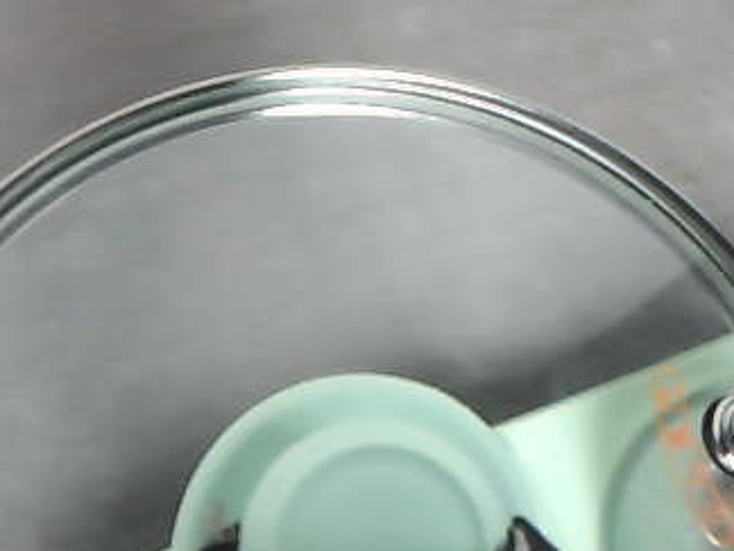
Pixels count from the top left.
Distance of the point at <137, 343> from the lens? Measure in cm.
44.4
What's the depth to the point at <28, 234>? Measure in cm.
16.0
In this image, which is closer: the point at <420, 409> or the point at <137, 243>?
point at <420, 409>
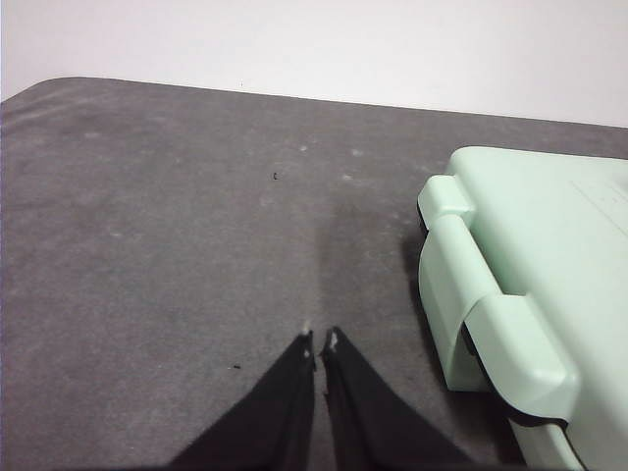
Distance of the point at <414, 79> from the lens? Measure in cm.
68.4
What's the depth to the point at <396, 290>? Measure in cm.
32.4
In this image, which is closer: the point at <437, 245> or the table at <177, 244>?
point at <437, 245>
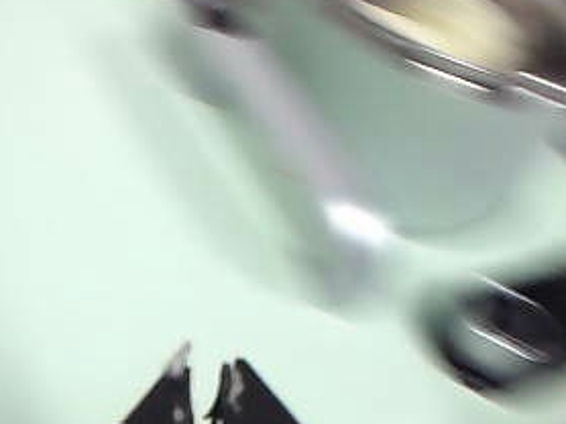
Distance of the flat mint-green griddle at <49, 231> from the lens? Measure in cm.
31.3
What's the depth to the point at <224, 237>? Measure in cm.
33.4
In this image, which is closer: the point at <182, 329> or the point at <361, 113>?
point at <182, 329>
